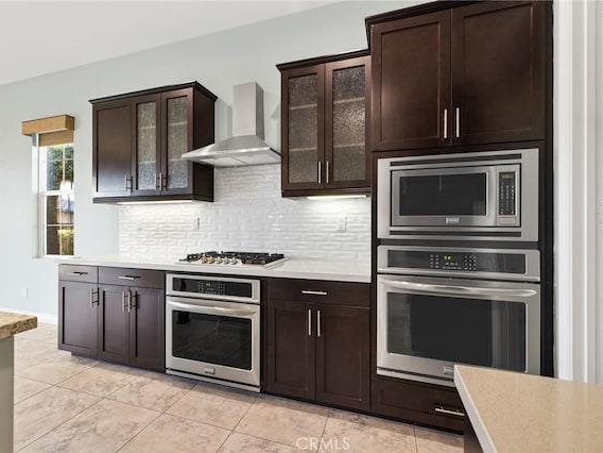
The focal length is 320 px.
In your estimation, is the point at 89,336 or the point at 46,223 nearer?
the point at 89,336

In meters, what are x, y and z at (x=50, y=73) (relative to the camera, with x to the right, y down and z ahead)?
(-3.11, -1.89, 3.82)

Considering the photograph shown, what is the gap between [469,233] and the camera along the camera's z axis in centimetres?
179

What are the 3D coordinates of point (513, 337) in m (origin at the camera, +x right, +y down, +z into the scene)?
(1.14, 0.60, 1.74)

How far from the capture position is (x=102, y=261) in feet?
8.93

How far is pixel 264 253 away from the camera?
9.52ft

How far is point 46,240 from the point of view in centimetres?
400

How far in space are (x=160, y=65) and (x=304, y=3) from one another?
1662 mm

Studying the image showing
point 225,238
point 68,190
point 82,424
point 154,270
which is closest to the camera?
point 82,424

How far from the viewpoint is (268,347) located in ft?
7.30

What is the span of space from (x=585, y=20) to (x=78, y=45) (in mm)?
4121

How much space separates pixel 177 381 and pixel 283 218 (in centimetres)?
161

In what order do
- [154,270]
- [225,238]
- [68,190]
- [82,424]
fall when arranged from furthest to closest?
[68,190], [225,238], [154,270], [82,424]

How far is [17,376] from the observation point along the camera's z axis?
254 centimetres

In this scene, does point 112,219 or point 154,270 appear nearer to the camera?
point 154,270

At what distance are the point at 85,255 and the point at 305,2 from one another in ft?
11.7

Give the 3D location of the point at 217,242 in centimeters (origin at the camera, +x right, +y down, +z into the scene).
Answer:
(-84, 16, 311)

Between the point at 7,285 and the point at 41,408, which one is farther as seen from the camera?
the point at 7,285

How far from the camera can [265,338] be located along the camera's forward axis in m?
2.23

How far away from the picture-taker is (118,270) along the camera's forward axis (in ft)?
8.70

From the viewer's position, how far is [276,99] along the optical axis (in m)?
2.92

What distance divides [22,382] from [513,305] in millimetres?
3542

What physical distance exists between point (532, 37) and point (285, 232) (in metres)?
2.09
